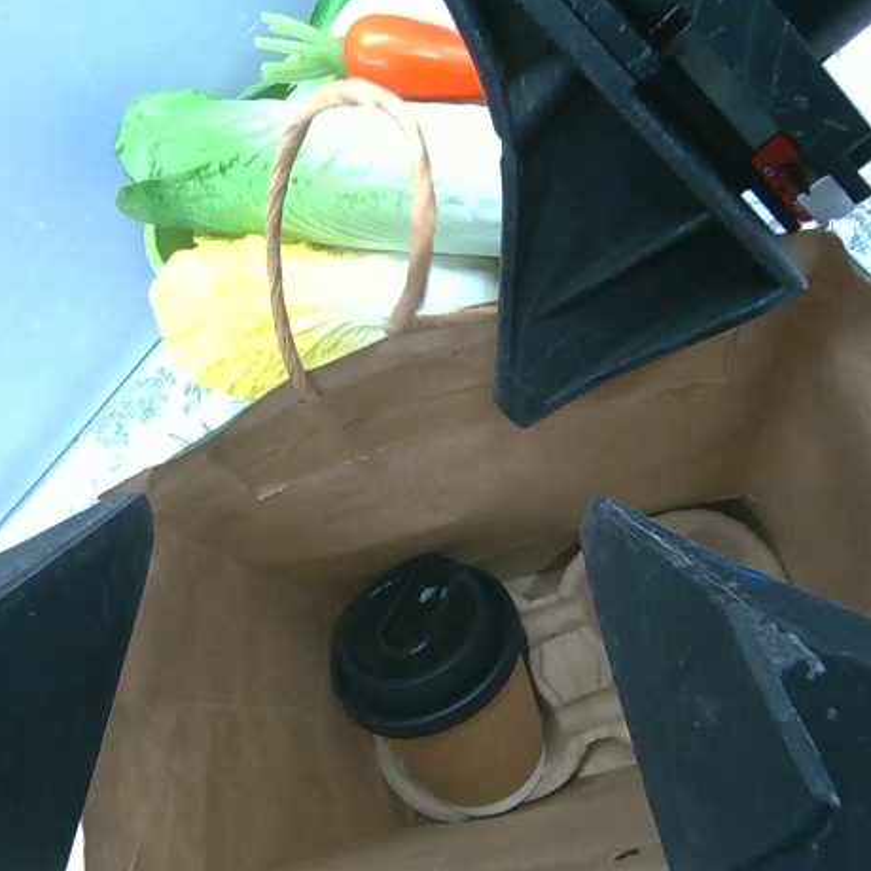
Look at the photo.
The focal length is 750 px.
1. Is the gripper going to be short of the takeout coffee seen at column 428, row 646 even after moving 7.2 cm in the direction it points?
No.
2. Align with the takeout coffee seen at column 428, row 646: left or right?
Right, I think.
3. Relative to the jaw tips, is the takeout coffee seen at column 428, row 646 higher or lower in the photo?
The takeout coffee seen at column 428, row 646 is lower in the photo.
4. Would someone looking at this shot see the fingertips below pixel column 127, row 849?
No.
